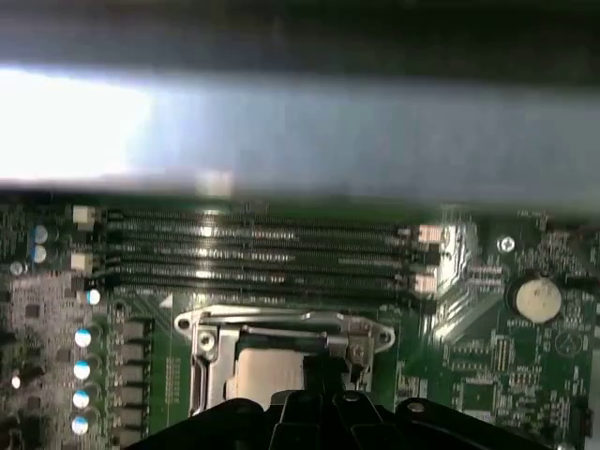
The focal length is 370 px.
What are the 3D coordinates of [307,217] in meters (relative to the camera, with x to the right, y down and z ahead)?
(0.004, -0.006, 0.172)

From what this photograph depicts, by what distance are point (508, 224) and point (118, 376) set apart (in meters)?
0.199

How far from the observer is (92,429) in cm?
18.1

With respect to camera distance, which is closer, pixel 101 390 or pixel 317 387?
pixel 317 387

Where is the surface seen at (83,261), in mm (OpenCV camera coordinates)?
(-92, 13, 159)

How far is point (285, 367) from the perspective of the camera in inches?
6.66

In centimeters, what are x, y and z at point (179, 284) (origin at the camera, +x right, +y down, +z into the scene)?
(-5.6, 2.6, 17.6)

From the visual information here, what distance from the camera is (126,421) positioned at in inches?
7.04

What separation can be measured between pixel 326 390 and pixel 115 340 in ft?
0.367

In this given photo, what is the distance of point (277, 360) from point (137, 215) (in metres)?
0.095

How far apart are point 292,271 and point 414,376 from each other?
0.076 m

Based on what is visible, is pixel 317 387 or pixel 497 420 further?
pixel 497 420

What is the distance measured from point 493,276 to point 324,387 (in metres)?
0.099

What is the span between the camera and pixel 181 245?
17.5 cm

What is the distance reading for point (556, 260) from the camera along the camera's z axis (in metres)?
0.170

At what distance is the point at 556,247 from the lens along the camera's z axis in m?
0.170

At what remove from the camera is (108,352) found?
0.179 meters

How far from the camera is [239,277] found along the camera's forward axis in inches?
6.87

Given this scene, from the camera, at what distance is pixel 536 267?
0.559ft

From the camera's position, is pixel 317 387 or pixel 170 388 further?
pixel 170 388

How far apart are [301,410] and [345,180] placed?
2.65 inches
